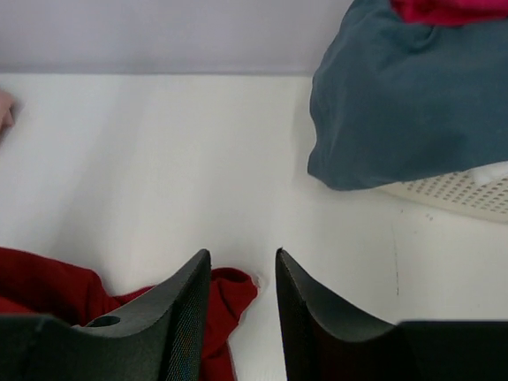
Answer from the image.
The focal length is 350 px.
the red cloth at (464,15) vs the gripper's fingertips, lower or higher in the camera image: Higher
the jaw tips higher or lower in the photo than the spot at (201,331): Higher
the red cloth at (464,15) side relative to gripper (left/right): Right
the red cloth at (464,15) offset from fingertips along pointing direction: 233 millimetres
